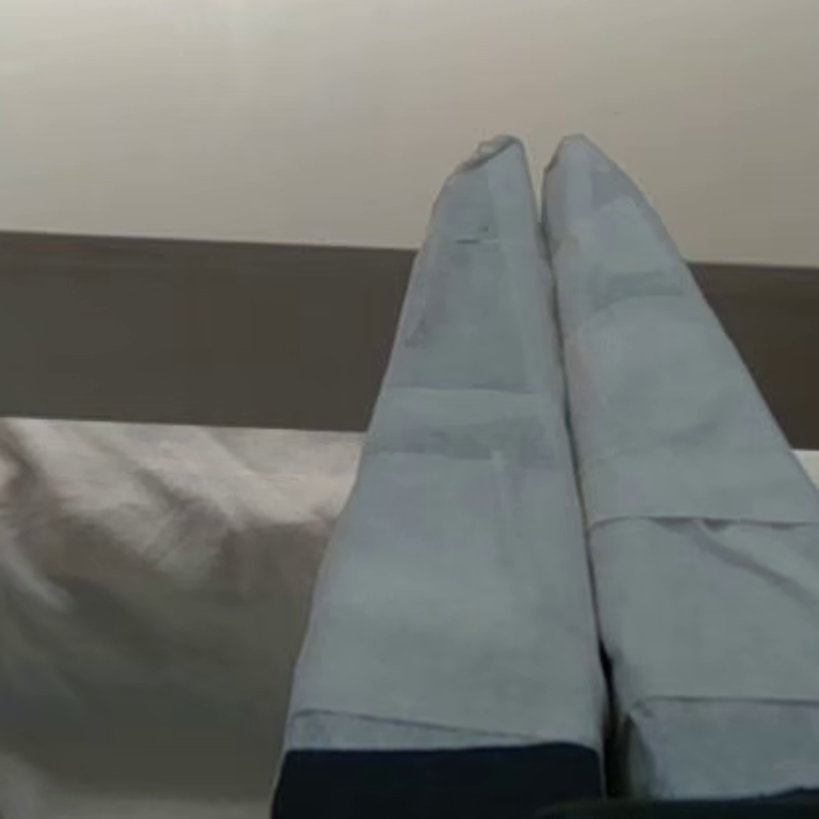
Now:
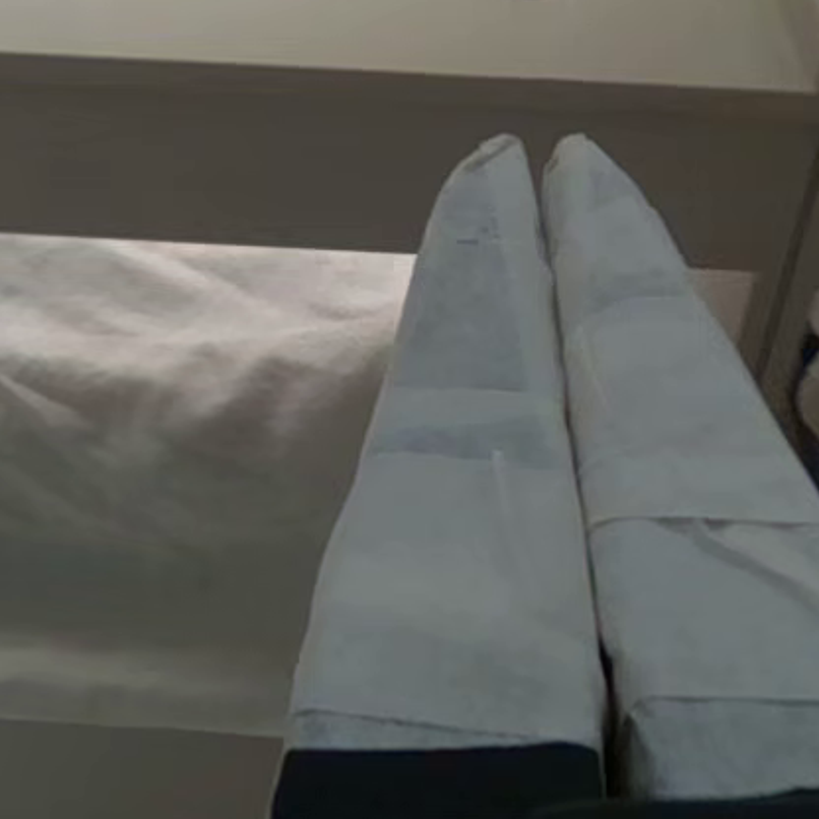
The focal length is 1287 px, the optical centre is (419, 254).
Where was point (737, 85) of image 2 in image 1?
out of view
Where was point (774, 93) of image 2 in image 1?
out of view
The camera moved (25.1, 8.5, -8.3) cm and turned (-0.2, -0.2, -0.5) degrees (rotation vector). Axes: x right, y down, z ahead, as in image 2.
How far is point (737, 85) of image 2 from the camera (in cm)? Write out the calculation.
In image 1: out of view, so can't triangulate
Depth ≈ 53.5 cm
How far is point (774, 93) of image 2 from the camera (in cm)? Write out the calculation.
In image 1: out of view, so can't triangulate
Depth ≈ 53.3 cm
